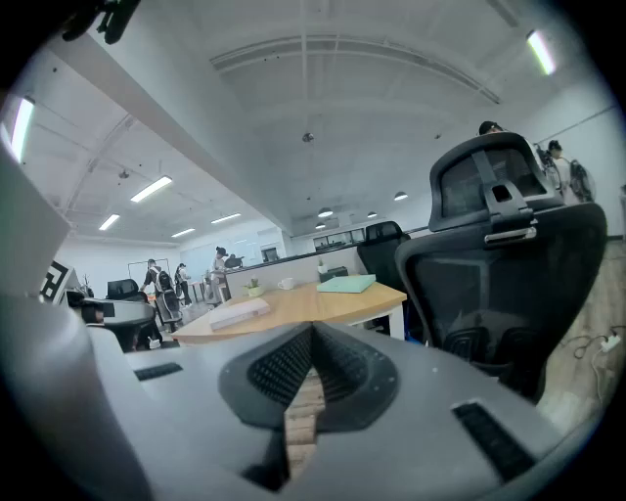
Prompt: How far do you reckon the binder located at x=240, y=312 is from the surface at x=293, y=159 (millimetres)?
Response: 3687 mm

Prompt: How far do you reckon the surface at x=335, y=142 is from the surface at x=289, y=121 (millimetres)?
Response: 1240 mm

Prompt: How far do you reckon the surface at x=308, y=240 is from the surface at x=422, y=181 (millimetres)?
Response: 5158 mm

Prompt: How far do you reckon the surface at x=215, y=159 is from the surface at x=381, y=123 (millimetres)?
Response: 3360 mm

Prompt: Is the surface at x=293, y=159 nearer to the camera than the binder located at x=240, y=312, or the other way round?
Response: The binder located at x=240, y=312

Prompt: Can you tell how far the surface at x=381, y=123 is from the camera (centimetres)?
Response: 250 cm

